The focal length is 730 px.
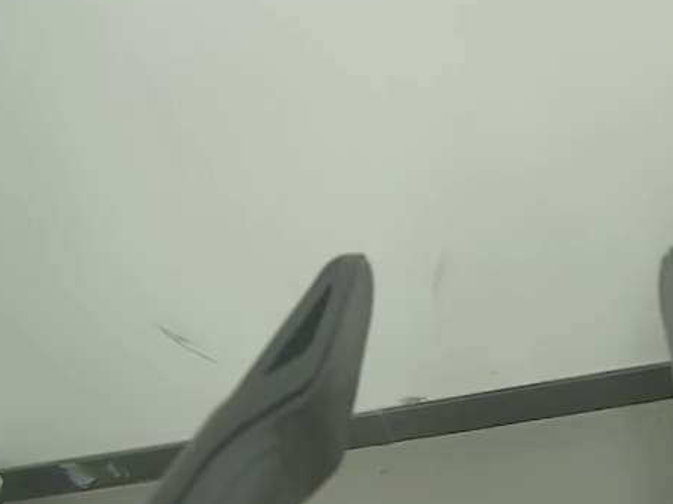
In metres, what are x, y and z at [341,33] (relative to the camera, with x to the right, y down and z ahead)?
(0.005, -0.158, 0.532)

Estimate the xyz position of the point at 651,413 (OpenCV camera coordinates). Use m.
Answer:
(0.303, 0.157, 0.668)

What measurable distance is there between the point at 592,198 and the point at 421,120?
0.495ft

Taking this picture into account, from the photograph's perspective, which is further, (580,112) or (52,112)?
(52,112)

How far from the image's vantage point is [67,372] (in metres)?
0.789

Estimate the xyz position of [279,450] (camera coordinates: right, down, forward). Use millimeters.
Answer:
(-6, 22, 83)

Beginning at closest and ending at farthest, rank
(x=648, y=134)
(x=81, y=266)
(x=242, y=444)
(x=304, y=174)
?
(x=242, y=444), (x=648, y=134), (x=304, y=174), (x=81, y=266)

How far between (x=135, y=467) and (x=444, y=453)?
0.347 metres

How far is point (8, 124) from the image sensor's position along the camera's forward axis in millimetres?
637

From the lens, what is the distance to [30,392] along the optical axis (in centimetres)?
81.5

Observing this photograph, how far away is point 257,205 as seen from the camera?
63.2cm

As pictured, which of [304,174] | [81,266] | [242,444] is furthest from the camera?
[81,266]

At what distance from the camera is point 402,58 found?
0.532 metres

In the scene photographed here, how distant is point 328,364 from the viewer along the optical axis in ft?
0.300

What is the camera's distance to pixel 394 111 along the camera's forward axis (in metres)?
0.557

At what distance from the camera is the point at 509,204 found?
1.910ft

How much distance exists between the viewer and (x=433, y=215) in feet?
1.976

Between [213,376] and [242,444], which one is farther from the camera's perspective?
[213,376]

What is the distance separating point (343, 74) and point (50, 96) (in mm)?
232

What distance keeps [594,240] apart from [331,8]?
0.909 feet

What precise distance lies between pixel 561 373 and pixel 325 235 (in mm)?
260

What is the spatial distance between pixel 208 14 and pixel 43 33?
129 millimetres

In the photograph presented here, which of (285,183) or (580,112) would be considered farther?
(285,183)
